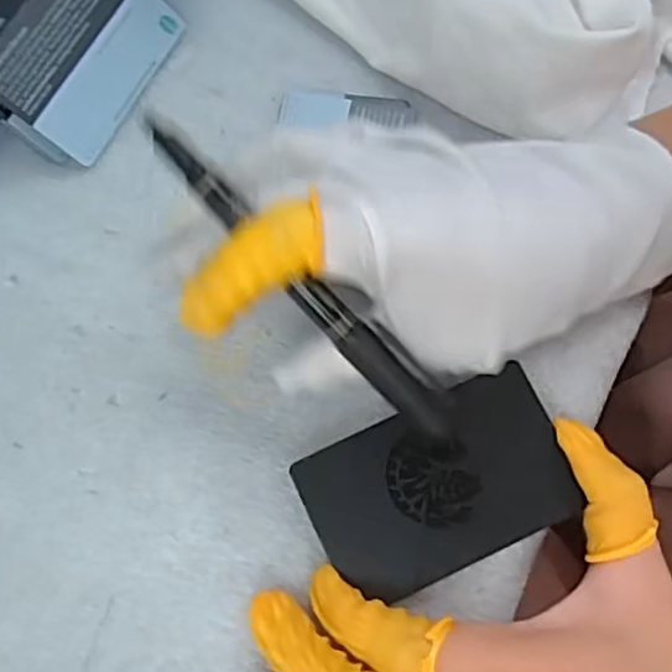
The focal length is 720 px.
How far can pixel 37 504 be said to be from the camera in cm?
24.5

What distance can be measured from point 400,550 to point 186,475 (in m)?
0.078

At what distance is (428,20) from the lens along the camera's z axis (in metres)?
0.293

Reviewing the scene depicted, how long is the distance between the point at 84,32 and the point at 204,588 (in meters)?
0.228

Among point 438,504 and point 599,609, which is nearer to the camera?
point 599,609

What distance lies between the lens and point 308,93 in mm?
315

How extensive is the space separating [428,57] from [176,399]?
6.68 inches

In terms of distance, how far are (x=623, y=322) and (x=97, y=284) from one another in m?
0.200

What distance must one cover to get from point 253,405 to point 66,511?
2.89 inches

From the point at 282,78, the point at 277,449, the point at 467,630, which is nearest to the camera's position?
the point at 467,630

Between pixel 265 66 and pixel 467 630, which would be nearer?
pixel 467 630

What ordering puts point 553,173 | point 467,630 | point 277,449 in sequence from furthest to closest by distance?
point 277,449 → point 553,173 → point 467,630

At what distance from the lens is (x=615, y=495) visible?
0.743ft

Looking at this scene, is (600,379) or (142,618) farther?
(600,379)

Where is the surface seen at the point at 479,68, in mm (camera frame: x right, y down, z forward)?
(55, -103, 284)

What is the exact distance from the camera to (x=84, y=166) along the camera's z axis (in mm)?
299

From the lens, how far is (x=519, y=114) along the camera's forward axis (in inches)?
11.22

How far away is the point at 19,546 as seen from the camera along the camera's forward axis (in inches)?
9.43

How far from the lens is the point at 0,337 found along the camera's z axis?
0.271 m

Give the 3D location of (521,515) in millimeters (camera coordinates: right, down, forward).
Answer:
(60, 58, 234)

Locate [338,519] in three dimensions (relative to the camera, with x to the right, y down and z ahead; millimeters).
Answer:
(1, 60, 236)

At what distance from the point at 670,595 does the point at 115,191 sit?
248 millimetres

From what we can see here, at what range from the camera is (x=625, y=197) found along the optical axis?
226mm
